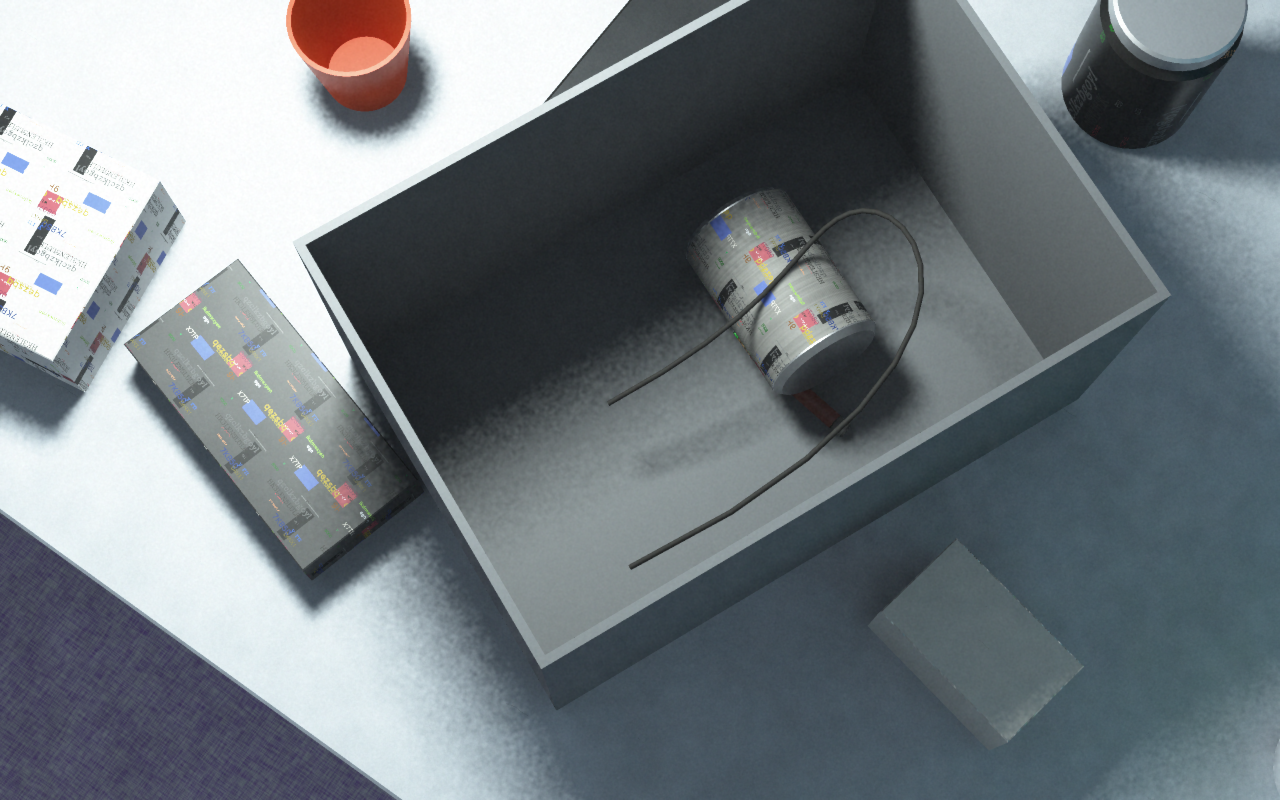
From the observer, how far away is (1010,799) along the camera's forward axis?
1183 millimetres

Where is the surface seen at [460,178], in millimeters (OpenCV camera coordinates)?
(-97, -120, 1071)

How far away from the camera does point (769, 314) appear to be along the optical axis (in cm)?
117.7

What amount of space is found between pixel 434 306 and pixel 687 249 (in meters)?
0.163

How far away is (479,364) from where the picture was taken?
124.4 centimetres

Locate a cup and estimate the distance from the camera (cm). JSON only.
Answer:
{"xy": [354, 47], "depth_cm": 129.6}

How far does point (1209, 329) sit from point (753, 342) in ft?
0.988

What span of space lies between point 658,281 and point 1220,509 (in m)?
0.378

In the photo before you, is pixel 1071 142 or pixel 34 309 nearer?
pixel 34 309

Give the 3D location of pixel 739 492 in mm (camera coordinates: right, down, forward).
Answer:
(62, 57, 1225)

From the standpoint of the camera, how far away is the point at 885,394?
48.87 inches

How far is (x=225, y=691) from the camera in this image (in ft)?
6.792

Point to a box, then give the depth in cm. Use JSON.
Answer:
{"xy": [975, 646], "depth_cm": 114.2}

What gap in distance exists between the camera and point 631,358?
49.05 inches

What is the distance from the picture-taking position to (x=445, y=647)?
120.3 cm

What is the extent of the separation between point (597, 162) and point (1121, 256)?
12.26 inches

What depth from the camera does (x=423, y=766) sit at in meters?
1.186
